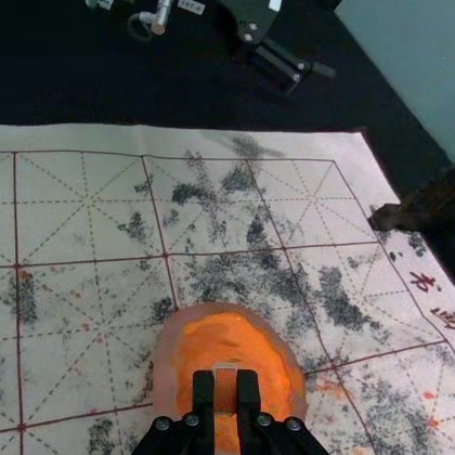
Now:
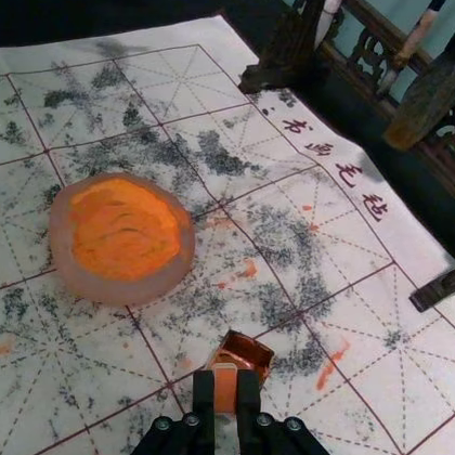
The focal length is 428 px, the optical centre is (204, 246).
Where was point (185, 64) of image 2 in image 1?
[318, 181]
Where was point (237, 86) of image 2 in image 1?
[367, 219]
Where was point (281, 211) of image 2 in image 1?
[399, 393]
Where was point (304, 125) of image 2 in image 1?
[433, 282]
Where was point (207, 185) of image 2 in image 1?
[322, 336]
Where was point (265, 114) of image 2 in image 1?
[392, 259]
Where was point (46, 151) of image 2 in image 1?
[164, 255]
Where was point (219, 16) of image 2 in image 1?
[358, 133]
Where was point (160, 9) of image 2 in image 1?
[301, 112]
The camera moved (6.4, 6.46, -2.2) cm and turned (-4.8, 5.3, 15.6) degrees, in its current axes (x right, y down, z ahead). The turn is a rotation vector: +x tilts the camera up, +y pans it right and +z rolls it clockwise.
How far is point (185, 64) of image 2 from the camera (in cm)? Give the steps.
Same point in image 1: (318, 181)
Lens distortion: small
With the camera's turn undone = (318, 181) rotated by (4.8, -5.3, -15.6) degrees = (252, 123)
Disparity in x = 252 - 185 = 67 px
Pixels from centre = 252 - 204 = 48 px
Depth = (focal length * move right - pixels from centre * move ahead) / disparity = (428 * 6.4 - 48 * (-2.2)) / 67 = (2739.2 - (-105.6)) / 67 = 2844.8 / 67 = 42.5 cm
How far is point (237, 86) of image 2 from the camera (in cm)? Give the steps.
Same point in image 1: (367, 219)
Lens distortion: small
With the camera's turn undone = (367, 219) rotated by (4.8, -5.3, -15.6) degrees = (308, 147)
Disparity in x = 308 - 237 = 71 px
Pixels from centre = 308 - 204 = 104 px
Depth = (focal length * move right - pixels from centre * move ahead) / disparity = (428 * 6.4 - 104 * (-2.2)) / 71 = (2739.2 - (-228.8)) / 71 = 2968 / 71 = 41.8 cm
